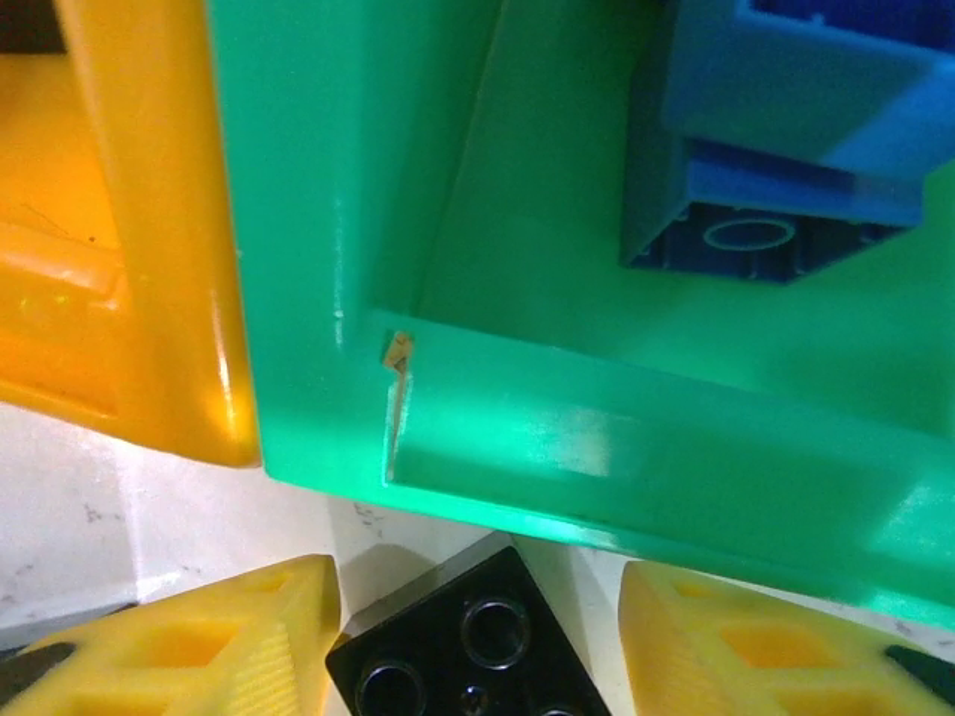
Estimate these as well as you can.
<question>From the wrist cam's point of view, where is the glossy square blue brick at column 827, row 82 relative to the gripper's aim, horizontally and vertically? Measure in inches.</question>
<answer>1 inch to the right, 3 inches up.</answer>
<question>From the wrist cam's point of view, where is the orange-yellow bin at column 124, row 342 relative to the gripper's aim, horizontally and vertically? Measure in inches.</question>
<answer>1 inch to the left, 2 inches up.</answer>
